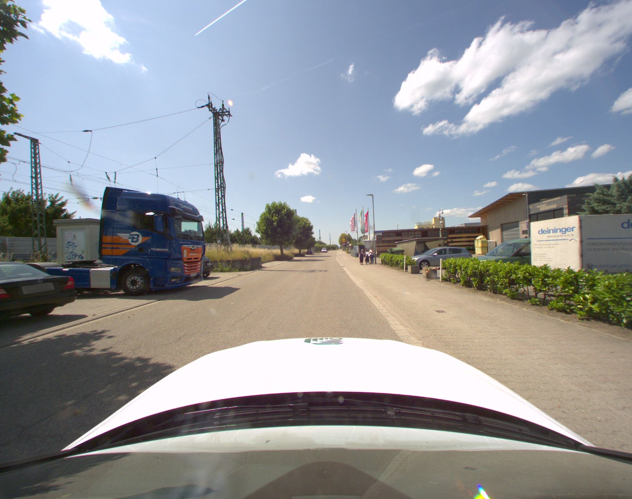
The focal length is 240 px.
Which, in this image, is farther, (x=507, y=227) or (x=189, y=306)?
(x=507, y=227)

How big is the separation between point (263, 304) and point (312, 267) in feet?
47.8

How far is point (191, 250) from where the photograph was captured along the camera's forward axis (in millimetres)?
9459

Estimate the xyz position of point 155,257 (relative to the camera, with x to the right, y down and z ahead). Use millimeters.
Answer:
(-5844, 344, 8383)

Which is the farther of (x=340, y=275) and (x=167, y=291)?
(x=340, y=275)

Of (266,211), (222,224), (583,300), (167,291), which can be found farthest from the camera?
(266,211)

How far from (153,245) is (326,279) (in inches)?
297

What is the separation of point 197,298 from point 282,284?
3769 mm

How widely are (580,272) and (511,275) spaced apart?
68.4 inches

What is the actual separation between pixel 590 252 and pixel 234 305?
30.2ft

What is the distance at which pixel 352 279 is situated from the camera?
12.0 m

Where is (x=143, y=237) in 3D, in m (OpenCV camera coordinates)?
(-6.27, -0.38, 8.41)

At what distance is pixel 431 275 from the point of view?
441 inches

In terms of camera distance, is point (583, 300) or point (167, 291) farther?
point (167, 291)

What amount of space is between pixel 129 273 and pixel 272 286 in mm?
5120

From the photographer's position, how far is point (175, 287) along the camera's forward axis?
8.60 metres

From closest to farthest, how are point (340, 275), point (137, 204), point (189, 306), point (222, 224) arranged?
point (189, 306), point (137, 204), point (340, 275), point (222, 224)

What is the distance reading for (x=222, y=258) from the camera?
1832 cm

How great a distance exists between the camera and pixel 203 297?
321 inches

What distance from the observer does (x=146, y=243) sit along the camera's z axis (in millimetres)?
8400

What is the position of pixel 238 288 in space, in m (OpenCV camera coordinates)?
(-3.51, 1.68, 10.07)

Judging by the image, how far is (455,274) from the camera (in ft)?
32.0

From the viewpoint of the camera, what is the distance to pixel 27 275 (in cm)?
550
